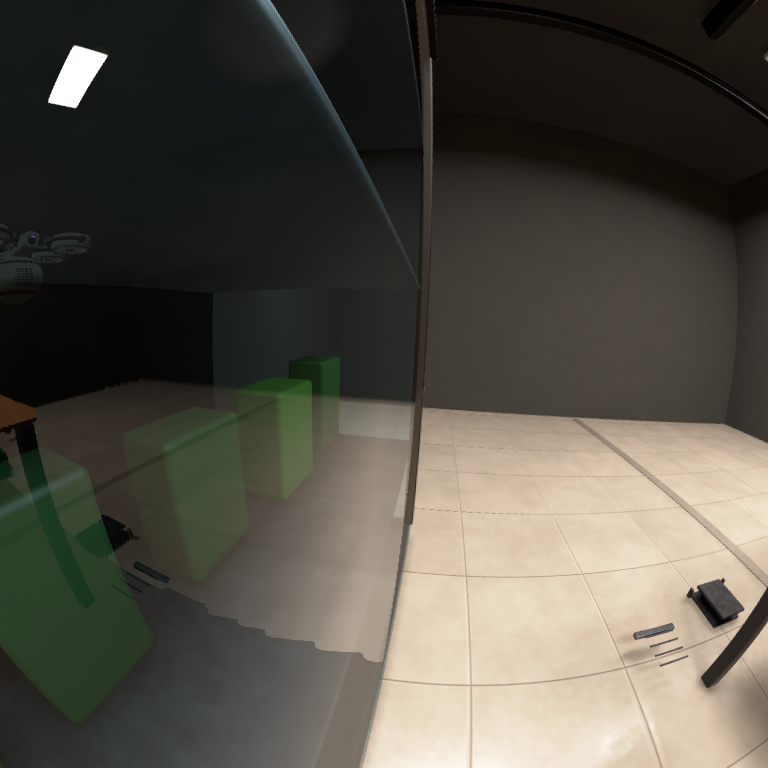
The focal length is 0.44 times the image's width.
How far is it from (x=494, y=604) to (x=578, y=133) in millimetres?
5750

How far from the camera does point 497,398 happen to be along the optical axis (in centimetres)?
432.4

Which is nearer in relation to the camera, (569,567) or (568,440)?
(569,567)

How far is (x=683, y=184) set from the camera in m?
3.177

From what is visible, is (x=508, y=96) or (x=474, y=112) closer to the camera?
(x=508, y=96)

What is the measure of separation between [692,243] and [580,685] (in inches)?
235.51

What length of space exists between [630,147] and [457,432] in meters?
5.217

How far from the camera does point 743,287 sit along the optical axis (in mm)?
3110

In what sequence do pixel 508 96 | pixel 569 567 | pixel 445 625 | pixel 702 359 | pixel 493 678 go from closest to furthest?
pixel 493 678 → pixel 445 625 → pixel 569 567 → pixel 508 96 → pixel 702 359

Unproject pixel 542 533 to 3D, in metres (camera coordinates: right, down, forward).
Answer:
(0.909, 0.858, 1.640)

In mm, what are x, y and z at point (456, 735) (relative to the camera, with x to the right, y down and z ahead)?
(211, 1022, 567)

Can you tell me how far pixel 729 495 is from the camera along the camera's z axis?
1.629 meters

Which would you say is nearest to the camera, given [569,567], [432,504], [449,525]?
[569,567]

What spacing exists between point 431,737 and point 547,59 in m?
5.174

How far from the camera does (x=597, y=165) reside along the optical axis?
11.382ft

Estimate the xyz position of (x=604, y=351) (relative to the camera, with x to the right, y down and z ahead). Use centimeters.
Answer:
(308.0, -45.4, 396.0)

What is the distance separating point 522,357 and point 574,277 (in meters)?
1.353

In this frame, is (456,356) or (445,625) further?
(456,356)

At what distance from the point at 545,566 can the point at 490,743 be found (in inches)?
38.47

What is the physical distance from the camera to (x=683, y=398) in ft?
12.495

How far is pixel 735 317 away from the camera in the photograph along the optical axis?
11.037 ft

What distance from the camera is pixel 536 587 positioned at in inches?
47.86

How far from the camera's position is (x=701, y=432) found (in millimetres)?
3326
